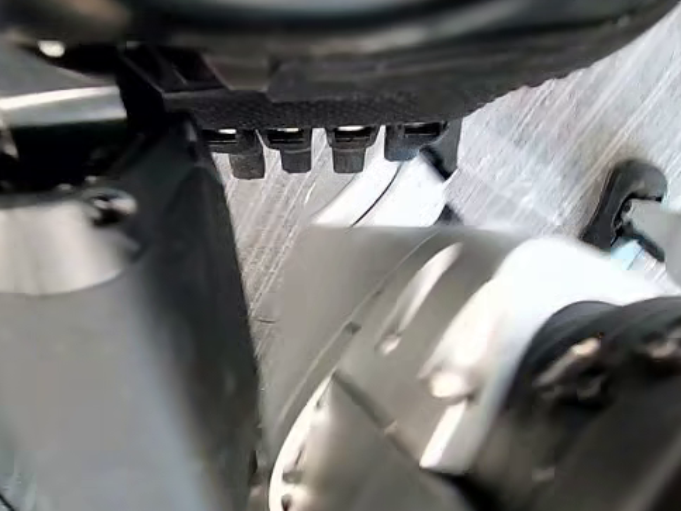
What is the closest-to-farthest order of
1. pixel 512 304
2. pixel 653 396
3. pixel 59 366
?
pixel 59 366
pixel 653 396
pixel 512 304

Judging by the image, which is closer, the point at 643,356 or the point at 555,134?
the point at 643,356

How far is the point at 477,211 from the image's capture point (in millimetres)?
598

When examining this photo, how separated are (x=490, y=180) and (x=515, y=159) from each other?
0.040 m

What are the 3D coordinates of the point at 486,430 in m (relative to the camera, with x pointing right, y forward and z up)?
(0.032, 0.096, -0.039)

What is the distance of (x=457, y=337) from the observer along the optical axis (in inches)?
4.15

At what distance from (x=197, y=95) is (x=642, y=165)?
2.066 feet

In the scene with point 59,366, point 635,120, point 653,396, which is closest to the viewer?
point 59,366

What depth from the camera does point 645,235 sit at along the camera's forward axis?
1.783 ft

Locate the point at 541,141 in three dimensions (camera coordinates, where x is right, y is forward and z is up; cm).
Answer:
(26.0, 56.8, 14.9)

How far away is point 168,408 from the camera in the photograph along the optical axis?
2.09 inches

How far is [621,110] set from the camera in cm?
55.4

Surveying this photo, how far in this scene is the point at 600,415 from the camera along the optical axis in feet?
0.262

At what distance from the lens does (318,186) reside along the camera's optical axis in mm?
598

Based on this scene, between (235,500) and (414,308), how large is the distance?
0.073 meters

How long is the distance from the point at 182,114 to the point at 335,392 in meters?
0.096

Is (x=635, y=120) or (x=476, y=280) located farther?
(x=635, y=120)

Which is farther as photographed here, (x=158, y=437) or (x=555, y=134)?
(x=555, y=134)

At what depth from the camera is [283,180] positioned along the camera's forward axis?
0.600 meters

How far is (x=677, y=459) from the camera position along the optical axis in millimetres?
68

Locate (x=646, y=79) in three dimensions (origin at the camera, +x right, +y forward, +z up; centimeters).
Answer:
(37.6, 54.2, 21.7)

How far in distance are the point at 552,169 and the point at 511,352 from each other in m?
0.549

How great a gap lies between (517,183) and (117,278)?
60.8cm
